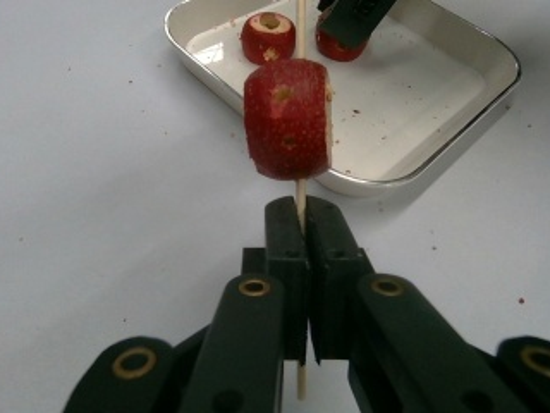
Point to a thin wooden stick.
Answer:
(299, 197)

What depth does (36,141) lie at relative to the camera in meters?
0.157

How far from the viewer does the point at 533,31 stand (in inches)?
10.32

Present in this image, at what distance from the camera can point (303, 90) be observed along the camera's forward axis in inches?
2.98

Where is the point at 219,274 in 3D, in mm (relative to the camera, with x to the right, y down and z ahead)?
(-21, 25, 136)

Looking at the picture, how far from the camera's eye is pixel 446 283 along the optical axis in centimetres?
14.7

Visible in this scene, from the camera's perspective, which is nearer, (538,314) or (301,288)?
(301,288)

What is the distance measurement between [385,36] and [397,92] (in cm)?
5.1

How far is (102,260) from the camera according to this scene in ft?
0.436

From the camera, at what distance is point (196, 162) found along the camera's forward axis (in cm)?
16.3

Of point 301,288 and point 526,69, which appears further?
point 526,69

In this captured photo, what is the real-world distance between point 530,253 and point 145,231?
15.8 centimetres

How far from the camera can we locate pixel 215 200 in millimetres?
153

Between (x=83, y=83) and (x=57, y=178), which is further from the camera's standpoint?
(x=83, y=83)

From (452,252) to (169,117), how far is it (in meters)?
0.138

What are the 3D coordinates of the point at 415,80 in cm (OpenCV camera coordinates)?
(7.8, -7.1, 21.1)

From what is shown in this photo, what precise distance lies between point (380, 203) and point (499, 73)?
11.8cm

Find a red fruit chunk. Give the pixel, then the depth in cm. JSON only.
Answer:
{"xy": [289, 119], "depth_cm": 7.5}

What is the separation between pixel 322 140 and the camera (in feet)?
0.257
